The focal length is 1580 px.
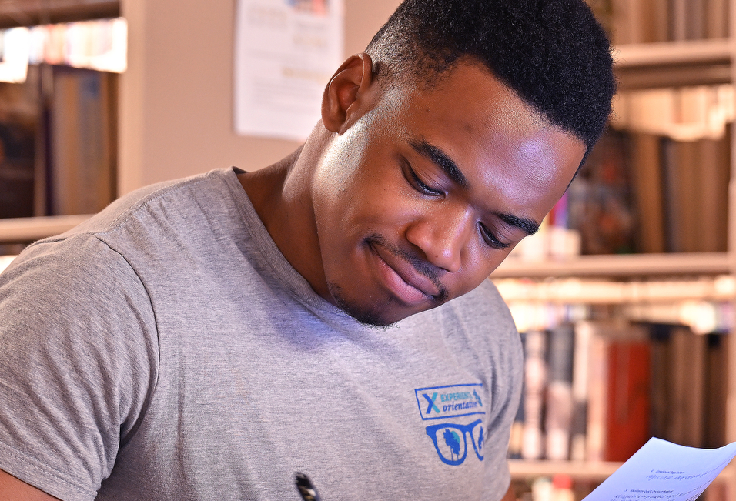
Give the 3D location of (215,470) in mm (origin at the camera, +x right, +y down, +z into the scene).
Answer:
(-127, 184, 1324)

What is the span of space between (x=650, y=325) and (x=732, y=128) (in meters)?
0.45

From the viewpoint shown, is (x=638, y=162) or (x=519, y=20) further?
(x=638, y=162)

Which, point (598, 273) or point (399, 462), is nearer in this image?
point (399, 462)

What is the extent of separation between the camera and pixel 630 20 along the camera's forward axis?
11.2 ft

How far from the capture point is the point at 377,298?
4.45 ft

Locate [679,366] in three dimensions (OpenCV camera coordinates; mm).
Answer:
(653, 244, 3275)

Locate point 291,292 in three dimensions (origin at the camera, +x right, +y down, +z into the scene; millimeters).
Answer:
(-68, 38, 1404)

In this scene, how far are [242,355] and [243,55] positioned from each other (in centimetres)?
132

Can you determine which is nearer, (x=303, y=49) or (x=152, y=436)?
(x=152, y=436)

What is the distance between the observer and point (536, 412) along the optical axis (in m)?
3.30

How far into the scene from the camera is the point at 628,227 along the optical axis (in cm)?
333

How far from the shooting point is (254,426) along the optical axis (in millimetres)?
1345

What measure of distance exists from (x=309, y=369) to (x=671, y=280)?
2.28 meters

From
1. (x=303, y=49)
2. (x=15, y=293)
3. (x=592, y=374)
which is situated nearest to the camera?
(x=15, y=293)

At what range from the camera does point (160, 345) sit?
4.24 feet

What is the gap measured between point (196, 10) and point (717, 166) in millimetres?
1271

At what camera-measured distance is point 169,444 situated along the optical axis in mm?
1306

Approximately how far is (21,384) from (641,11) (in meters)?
2.46

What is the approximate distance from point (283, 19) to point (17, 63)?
742 mm

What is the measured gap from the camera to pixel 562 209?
3.30 metres

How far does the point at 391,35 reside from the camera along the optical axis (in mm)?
1401

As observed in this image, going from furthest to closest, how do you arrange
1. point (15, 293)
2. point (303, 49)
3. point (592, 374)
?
point (592, 374), point (303, 49), point (15, 293)
